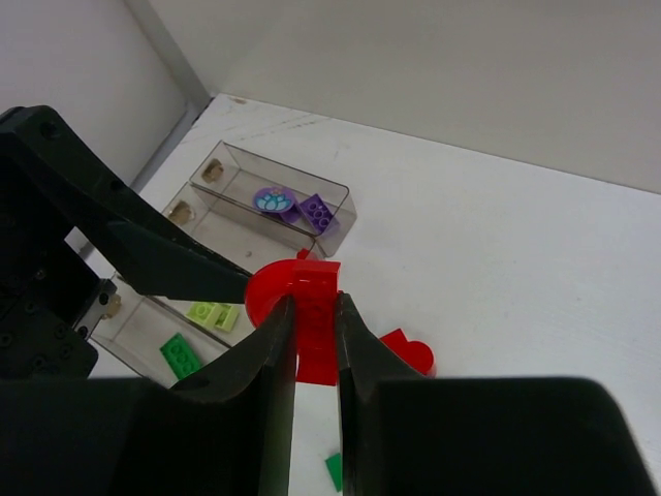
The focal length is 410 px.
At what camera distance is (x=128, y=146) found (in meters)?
0.749

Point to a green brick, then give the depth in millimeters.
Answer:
(181,354), 507 millimeters

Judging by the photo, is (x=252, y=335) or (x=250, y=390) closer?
(x=250, y=390)

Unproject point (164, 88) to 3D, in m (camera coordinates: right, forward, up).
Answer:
(-0.323, 0.780, 0.313)

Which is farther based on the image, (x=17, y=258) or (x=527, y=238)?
(x=527, y=238)

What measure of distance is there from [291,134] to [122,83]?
317 millimetres

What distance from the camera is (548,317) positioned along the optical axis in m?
0.437

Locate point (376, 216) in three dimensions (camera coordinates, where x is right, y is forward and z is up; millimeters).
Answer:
(59, 549, 46)

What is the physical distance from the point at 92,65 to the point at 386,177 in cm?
50.2

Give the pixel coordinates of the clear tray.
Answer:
[232, 155]

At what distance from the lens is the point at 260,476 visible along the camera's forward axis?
0.070m

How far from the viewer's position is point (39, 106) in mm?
158

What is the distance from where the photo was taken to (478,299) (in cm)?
46.4

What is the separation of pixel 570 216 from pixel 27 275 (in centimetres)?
52.0

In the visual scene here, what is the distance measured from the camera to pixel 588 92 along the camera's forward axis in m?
0.403

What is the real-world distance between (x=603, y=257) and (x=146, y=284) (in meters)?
0.468

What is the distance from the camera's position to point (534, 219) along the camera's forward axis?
0.493 meters

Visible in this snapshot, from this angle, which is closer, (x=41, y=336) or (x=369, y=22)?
(x=41, y=336)

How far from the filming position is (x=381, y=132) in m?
0.616
